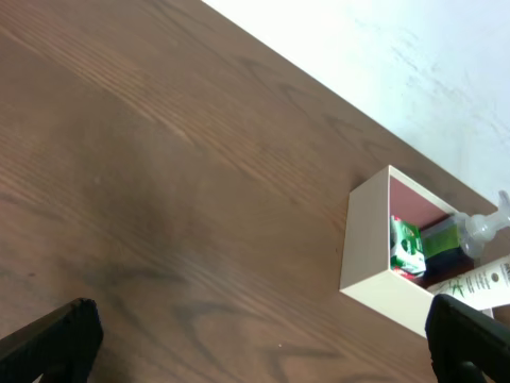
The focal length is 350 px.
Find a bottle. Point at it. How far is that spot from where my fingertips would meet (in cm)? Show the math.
Where the fingertips would meet: at (251, 314), depth: about 9.5 cm
Bottle: at (457, 238), depth: about 51.6 cm
Ahead = object depth - fingertip depth = 51.6 - 9.5 = 42.1 cm
Right of the fingertips: about 30.5 cm
Down from the fingertips: about 3.6 cm
Total distance = sqrt(ahead^2 + right^2 + down^2) = sqrt(42.1^2 + 30.5^2 + 3.6^2) = 52.1 cm
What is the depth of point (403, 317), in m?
0.485
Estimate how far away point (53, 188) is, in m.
0.357
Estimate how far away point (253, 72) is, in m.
0.634
